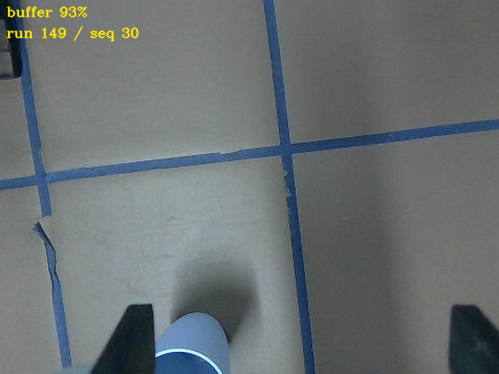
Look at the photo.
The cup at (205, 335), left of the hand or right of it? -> Left
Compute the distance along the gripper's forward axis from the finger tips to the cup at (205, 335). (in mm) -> 251 mm
